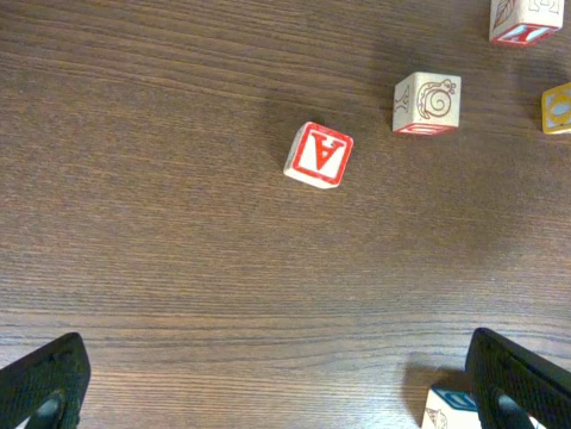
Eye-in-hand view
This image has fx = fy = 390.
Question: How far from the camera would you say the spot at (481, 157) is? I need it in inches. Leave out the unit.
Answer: 10.8

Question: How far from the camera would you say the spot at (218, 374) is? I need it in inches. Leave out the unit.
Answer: 9.7

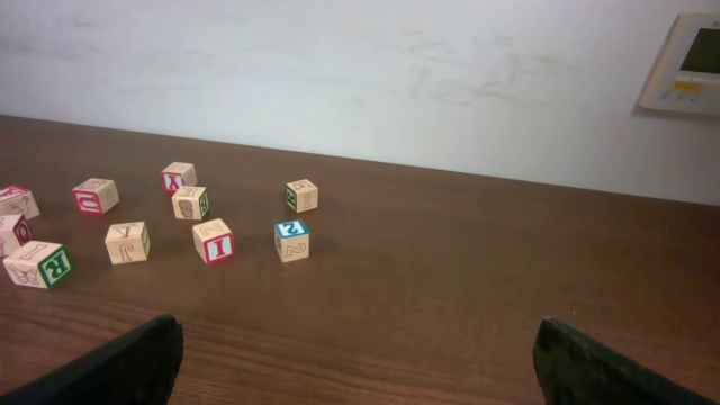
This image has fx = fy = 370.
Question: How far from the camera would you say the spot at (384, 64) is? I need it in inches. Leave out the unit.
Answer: 22.2

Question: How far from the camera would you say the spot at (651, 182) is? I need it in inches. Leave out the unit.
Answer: 23.3

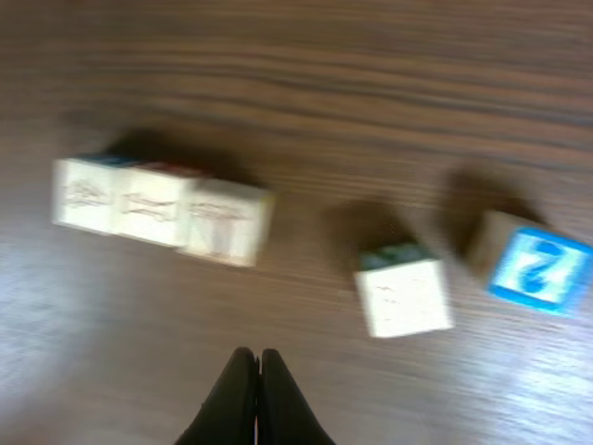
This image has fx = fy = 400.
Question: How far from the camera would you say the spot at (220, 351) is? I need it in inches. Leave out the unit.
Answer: 8.4

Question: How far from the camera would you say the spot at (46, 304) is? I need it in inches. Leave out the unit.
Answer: 8.5

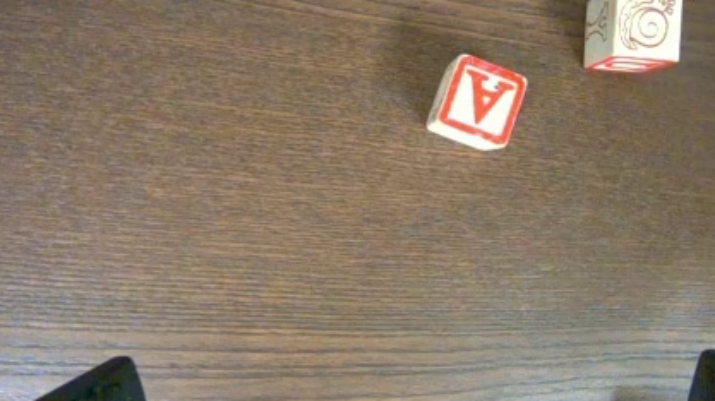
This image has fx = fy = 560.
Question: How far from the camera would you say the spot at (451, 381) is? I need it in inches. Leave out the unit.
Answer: 10.0

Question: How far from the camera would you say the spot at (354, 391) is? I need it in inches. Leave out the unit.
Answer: 9.9

